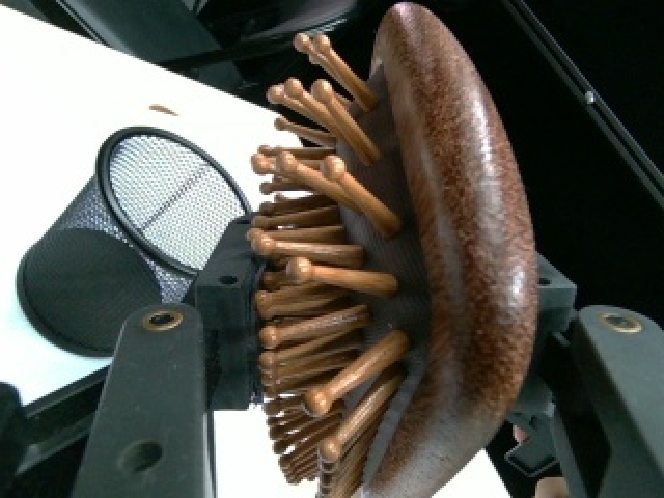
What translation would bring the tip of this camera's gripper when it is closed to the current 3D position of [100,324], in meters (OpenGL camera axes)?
(-0.128, -0.031, -0.116)

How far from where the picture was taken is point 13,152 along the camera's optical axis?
0.277 m

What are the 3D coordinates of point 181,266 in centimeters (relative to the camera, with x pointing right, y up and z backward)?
(-6.5, -0.8, -19.6)

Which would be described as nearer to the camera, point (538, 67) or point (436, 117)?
point (436, 117)

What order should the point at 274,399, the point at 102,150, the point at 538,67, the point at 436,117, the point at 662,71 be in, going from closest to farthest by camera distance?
the point at 436,117 < the point at 274,399 < the point at 102,150 < the point at 662,71 < the point at 538,67

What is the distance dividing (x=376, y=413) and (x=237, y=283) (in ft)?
0.112

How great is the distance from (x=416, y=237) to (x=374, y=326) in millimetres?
20

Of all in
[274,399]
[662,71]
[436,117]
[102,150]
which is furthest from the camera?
[662,71]

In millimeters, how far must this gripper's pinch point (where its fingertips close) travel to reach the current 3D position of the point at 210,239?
175

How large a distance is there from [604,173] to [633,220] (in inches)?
5.02

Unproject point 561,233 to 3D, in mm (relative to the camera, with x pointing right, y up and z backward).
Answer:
(564, 38, -1102)

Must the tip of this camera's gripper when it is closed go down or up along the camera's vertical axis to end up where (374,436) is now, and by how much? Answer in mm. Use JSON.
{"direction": "down", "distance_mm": 27}

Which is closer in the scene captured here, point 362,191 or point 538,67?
point 362,191

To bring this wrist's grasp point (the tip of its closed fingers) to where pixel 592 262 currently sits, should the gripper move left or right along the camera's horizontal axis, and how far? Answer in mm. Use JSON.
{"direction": "right", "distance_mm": 614}

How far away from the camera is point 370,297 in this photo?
3.34 inches

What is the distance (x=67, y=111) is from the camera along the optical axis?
1.080 feet

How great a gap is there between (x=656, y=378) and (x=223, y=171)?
9.25 inches

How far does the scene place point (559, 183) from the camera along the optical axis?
1101 millimetres

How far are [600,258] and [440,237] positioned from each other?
3.862 feet

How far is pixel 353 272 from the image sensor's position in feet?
0.259

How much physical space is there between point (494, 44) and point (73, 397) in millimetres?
1312

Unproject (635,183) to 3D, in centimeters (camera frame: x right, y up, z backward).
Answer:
(69.1, 14.8, -101.4)

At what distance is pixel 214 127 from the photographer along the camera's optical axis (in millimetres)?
504

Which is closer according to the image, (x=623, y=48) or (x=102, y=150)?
(x=102, y=150)

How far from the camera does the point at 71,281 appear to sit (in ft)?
0.704

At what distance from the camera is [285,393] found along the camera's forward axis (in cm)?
8.9

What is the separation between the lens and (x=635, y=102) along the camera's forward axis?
100.1 centimetres
